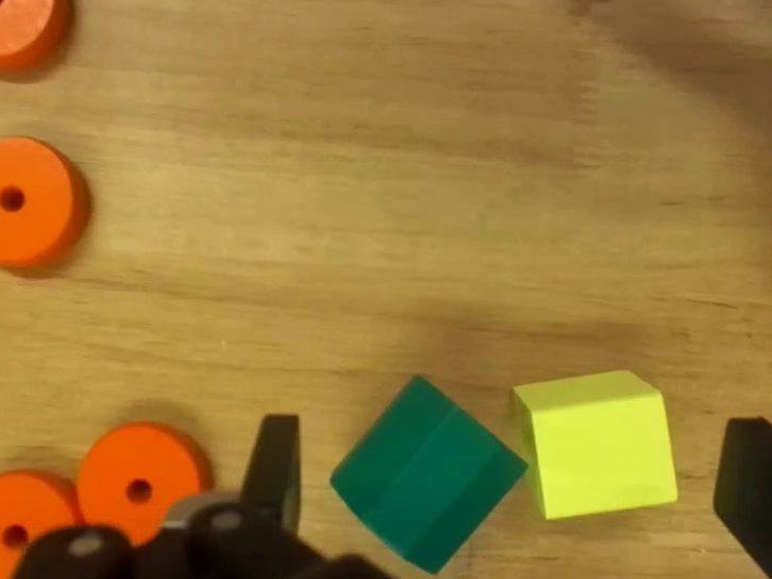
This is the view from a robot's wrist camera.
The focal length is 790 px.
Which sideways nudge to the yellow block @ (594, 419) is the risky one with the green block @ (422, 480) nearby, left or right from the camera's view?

left

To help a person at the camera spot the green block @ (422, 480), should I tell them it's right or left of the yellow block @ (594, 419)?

left

